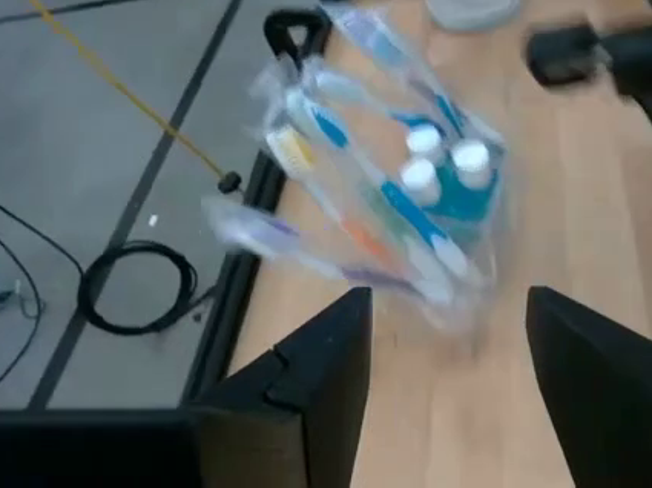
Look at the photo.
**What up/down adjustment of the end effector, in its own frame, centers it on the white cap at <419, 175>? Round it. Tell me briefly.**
Go 3 centimeters down.

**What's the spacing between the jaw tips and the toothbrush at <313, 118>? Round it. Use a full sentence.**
The gap from the gripper tips to the toothbrush at <313, 118> is around 17 centimeters.

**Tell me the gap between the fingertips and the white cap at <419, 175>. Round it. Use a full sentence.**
The gap between the jaw tips and the white cap at <419, 175> is about 21 centimeters.

